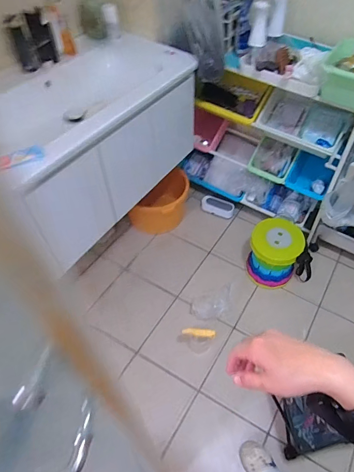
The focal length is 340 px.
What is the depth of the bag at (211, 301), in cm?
153.8
